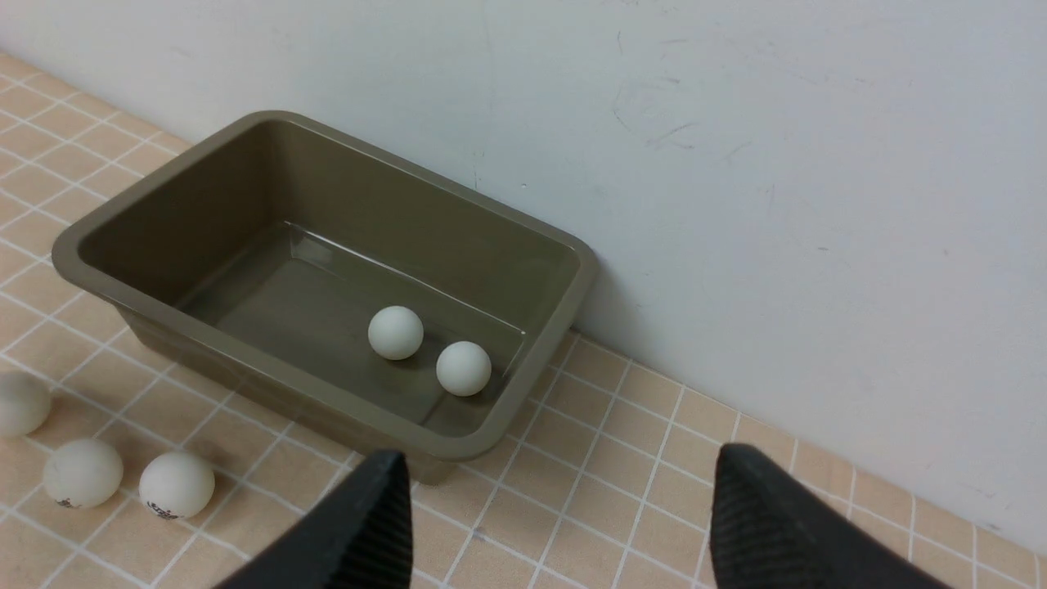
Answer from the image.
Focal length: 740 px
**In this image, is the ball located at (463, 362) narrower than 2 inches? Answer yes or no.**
Yes.

